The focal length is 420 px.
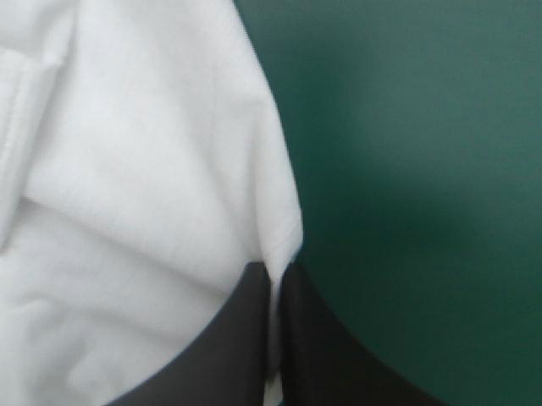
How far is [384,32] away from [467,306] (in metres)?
0.09

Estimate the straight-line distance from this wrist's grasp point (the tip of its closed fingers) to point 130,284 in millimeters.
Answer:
44

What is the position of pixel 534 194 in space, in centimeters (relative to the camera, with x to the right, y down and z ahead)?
(7.6, 0.3, 12.2)

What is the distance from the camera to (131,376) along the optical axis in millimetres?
136

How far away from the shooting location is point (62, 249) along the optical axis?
125 mm

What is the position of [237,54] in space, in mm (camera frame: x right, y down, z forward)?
(-9, -34, 110)

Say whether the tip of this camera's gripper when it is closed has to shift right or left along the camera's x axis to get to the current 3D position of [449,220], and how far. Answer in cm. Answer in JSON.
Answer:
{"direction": "right", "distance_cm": 5.3}

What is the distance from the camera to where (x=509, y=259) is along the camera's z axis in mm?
130

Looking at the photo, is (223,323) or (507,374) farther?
(507,374)

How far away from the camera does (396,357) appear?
14.4 centimetres

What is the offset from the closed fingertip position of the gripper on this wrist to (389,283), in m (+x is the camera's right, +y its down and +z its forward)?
(0.037, 0.000, 0.013)

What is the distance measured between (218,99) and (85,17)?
40 millimetres

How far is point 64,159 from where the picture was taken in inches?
4.61

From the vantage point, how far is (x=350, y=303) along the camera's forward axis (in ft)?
0.46

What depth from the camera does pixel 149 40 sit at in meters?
0.11

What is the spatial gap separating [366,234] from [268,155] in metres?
0.04

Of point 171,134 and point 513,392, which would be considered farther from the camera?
point 513,392

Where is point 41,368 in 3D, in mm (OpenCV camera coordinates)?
(-70, 57, 129)

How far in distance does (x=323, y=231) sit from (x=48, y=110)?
3.38 inches

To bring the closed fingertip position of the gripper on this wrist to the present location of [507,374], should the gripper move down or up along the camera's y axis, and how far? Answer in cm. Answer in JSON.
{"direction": "down", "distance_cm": 3.3}

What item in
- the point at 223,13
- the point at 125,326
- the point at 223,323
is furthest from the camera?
the point at 125,326

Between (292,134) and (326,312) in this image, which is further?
(292,134)

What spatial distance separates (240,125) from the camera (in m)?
0.12

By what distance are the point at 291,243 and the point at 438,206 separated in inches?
1.81

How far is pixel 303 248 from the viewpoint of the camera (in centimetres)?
13.4

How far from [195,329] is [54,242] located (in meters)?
0.05

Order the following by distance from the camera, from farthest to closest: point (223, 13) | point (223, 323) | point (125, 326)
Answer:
point (125, 326) > point (223, 13) > point (223, 323)
